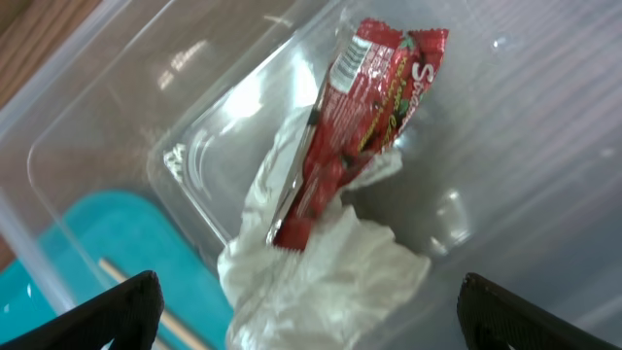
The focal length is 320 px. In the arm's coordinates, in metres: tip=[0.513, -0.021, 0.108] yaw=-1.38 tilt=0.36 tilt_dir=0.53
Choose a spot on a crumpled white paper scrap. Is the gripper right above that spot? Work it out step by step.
Crumpled white paper scrap: at (321, 267)
Where the gripper would land: (325, 230)
Error right in the picture ≈ -0.002 m
Error up in the picture ≈ -0.020 m
Picture right, in the arm's axes = (cos(yaw), sin(yaw)) = (cos(-1.38), sin(-1.38)) = (0.190, -0.982)
Picture up, in the arm's axes = (-sin(yaw), cos(yaw)) = (0.982, 0.190)
Move = error right × picture right + error up × picture up = -0.002 × (0.190, -0.982) + (-0.020) × (0.982, 0.190) = (-0.020, -0.002) m
New position = tip + move = (0.513, -0.021) + (-0.020, -0.002) = (0.493, -0.023) m
Length of the move = √((-0.020)² + (-0.002)²) = 0.02010 m
Lined up (within 0.02 m)? 0.02010 ≥ 0.02, so no
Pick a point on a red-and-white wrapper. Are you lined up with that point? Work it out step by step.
Red-and-white wrapper: at (364, 107)
Where the gripper would land: (325, 230)
Error right in the picture ≈ 0.019 m
Error up in the picture ≈ 0.062 m
Picture right, in the arm's axes = (cos(yaw), sin(yaw)) = (cos(-1.38), sin(-1.38)) = (0.190, -0.982)
Picture up, in the arm's axes = (-sin(yaw), cos(yaw)) = (0.982, 0.190)
Move = error right × picture right + error up × picture up = 0.019 × (0.190, -0.982) + 0.062 × (0.982, 0.190) = (0.064, -0.007) m
New position = tip + move = (0.513, -0.021) + (0.064, -0.007) = (0.577, -0.028) m
Length of the move = √(0.064² + (-0.007)²) = 0.064 m
Lined up (within 0.02 m)? 0.064 ≥ 0.02, so no
